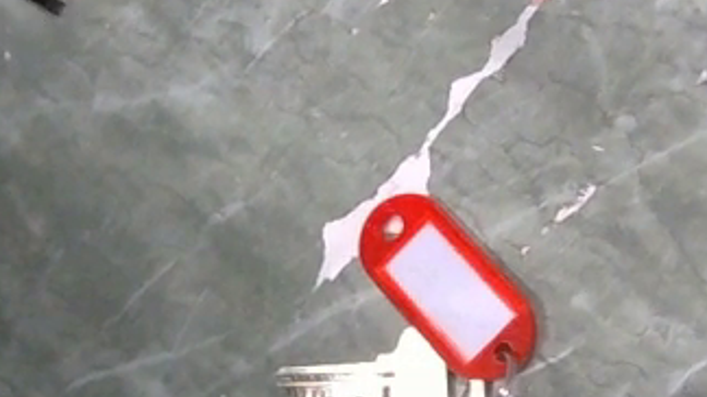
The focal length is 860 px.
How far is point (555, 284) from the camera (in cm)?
17.8
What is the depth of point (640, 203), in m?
0.172
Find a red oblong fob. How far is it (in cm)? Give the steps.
Pixel: (444, 280)
Endpoints: (411, 321), (486, 253)
Apparent size = √((486 - 411)² + (321 - 253)²) = 101 px
Real size ≈ 2.2 cm
Distance from the camera = focal length × real size / apparent size = 860 × 2.2 / 101 = 18.7 cm
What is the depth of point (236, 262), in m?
0.209
